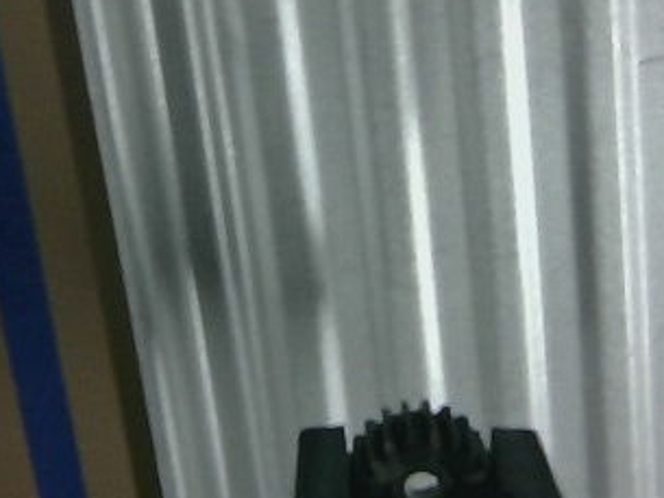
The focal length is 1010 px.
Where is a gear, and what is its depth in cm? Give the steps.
Location: (419, 462)
Edges: (351, 483), (490, 483)
Apparent span = 490 − 351 = 139 px
Real span ≈ 2.0 cm
Depth = focal length × real span ÷ apparent span = 1010 × 2.0 ÷ 139 = 14.5 cm
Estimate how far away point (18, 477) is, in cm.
20.6
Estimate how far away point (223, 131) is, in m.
0.188
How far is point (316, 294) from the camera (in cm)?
19.6
